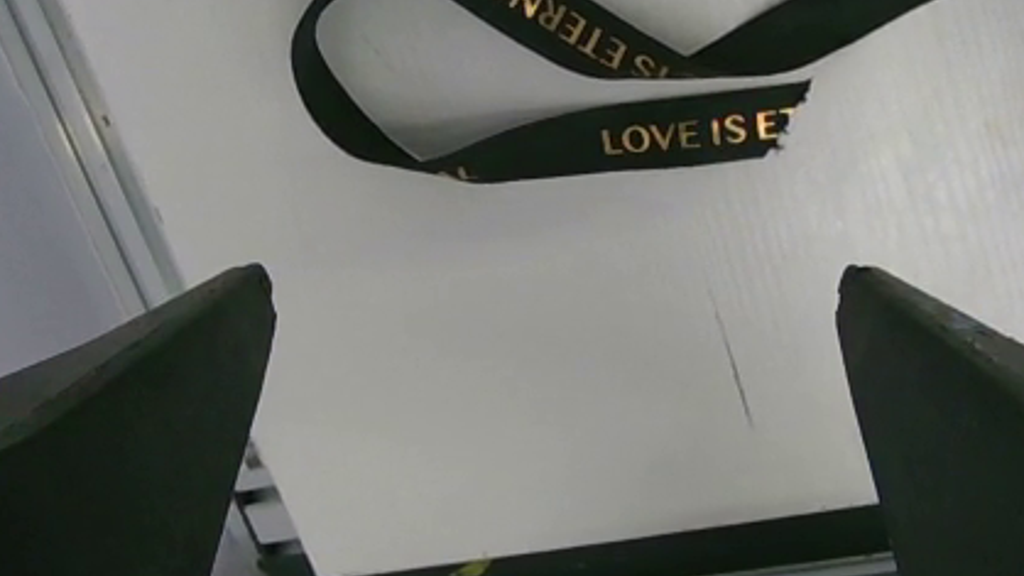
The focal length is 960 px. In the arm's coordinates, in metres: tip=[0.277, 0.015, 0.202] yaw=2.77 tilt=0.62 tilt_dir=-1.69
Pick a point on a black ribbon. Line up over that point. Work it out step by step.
Black ribbon: at (716, 126)
Going straight down, the gripper lands at: (654, 76)
Error right in the image ≈ 0.021 m
Error up in the image ≈ -0.019 m
Image right, in the arm's axes = (cos(yaw), sin(yaw)) = (cos(2.77), sin(2.77)) = (-0.932, 0.363)
Image up, in the arm's axes = (-sin(yaw), cos(yaw)) = (-0.363, -0.932)
Move = error right × image right + error up × image up = 0.021 × (-0.932, 0.363) + (-0.019) × (-0.363, -0.932) = (-0.013, 0.025) m
Goal = tip + move = (0.277, 0.015) + (-0.013, 0.025) = (0.264, 0.040) m
Length of the move = √((-0.013)² + 0.025²) = 0.028 m
Lined up before the move (within 0.02 m)? 0.028 ≥ 0.02, so no
